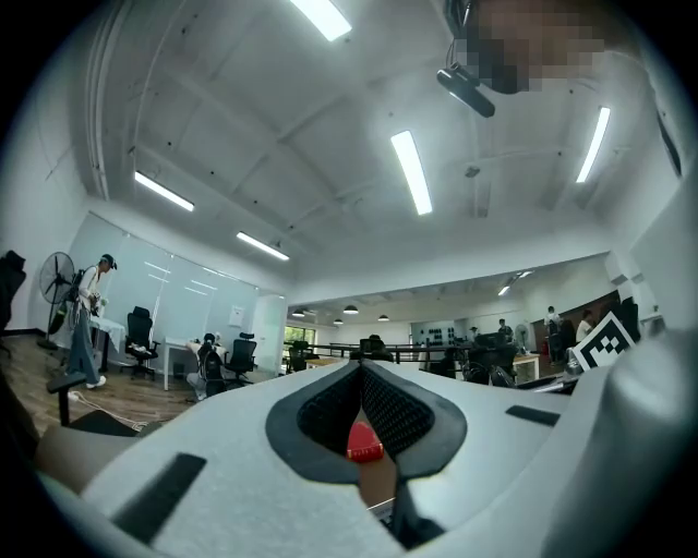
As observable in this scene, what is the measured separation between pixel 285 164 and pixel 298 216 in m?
1.418

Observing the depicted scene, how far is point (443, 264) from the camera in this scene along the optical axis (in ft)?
9.498

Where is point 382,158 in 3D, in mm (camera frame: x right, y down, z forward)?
(456, -1965, 2309)

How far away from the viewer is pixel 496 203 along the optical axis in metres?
2.574

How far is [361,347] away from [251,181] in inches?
137.32

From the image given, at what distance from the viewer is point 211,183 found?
2.320 m

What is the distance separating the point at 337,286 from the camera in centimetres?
404.4

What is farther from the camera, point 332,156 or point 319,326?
point 319,326

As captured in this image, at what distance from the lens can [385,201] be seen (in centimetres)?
315.4

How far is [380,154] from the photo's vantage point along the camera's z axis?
7.329 ft

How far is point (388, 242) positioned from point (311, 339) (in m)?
4.649

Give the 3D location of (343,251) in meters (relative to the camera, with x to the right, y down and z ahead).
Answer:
(-0.292, -0.750, 4.313)

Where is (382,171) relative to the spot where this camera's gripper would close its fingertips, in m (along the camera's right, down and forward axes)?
(0.479, -1.925, 2.433)

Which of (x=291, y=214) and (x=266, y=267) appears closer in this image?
(x=291, y=214)

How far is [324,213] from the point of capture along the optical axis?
345.6 centimetres

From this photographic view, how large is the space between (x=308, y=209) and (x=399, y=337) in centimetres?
484.5

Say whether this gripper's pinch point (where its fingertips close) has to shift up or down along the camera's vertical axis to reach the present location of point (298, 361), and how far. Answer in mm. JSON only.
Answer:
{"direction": "down", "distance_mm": 1557}

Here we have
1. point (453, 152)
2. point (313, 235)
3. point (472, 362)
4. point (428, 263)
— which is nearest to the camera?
point (472, 362)

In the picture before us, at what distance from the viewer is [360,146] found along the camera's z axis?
2133mm

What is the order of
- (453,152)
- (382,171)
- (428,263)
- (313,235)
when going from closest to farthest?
(453,152)
(382,171)
(428,263)
(313,235)

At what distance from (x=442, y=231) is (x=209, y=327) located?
5.348 meters

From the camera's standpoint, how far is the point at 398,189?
9.332 ft

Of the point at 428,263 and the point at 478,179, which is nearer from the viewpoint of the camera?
the point at 478,179

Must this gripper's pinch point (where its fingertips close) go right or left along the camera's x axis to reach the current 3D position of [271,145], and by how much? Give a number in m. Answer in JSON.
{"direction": "left", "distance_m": 1.268}

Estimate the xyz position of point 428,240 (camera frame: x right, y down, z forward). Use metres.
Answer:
(1.522, -0.809, 3.189)

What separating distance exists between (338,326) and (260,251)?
392.4cm

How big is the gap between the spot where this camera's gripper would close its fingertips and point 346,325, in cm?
636.3
